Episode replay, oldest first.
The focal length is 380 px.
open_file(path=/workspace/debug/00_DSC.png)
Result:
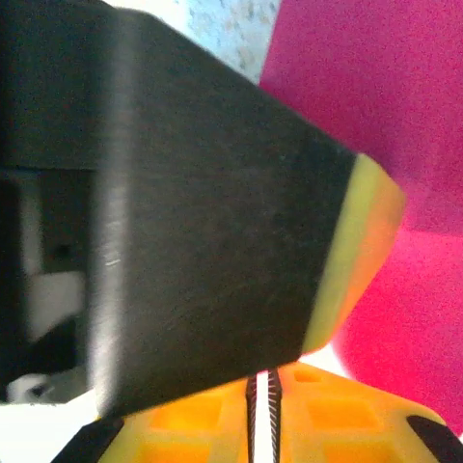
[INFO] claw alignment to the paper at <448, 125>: 1.6 in to the right, then 2.3 in up
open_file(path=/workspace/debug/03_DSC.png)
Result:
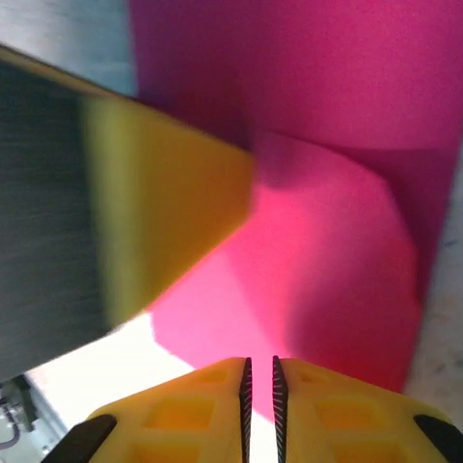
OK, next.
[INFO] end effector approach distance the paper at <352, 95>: 0.3 in
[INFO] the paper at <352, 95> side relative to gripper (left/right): Right
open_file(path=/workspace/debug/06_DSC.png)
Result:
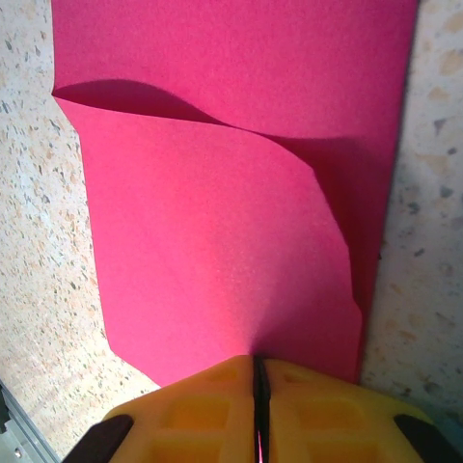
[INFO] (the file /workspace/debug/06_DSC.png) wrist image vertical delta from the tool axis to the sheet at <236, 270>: 1.0 in up
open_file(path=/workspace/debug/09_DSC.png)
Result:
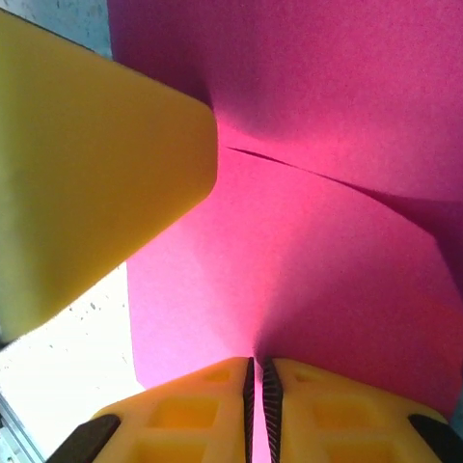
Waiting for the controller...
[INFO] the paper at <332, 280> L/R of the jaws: Right
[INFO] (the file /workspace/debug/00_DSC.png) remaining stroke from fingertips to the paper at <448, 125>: 0.7 in
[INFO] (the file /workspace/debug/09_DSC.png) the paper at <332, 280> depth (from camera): 2.8 in
